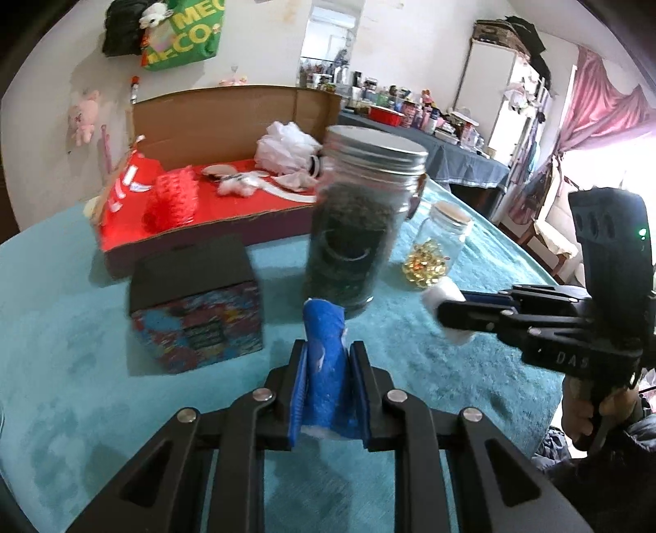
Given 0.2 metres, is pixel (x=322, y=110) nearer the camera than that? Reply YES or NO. NO.
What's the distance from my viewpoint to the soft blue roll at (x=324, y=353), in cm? 11.2
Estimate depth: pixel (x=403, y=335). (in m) 0.187
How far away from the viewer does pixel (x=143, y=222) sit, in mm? 207
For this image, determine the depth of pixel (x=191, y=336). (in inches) 4.6
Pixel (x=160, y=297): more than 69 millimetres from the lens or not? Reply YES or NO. YES.
